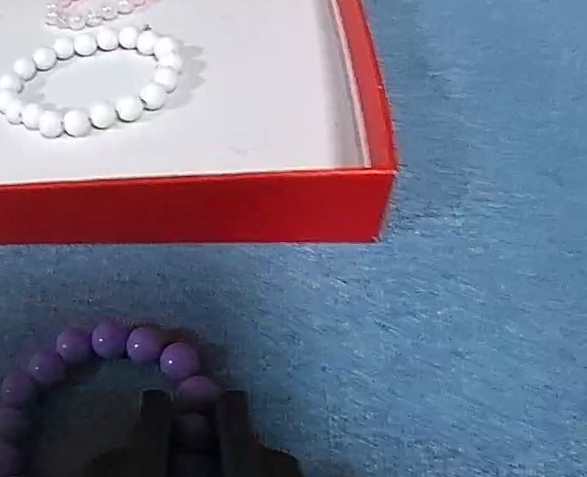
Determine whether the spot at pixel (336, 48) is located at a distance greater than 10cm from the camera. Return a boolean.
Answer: True
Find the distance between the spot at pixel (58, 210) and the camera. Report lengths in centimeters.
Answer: 13.7
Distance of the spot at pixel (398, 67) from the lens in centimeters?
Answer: 20.9
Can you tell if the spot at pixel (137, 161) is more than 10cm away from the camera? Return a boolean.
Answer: True
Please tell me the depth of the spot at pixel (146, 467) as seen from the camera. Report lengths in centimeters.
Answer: 8.7
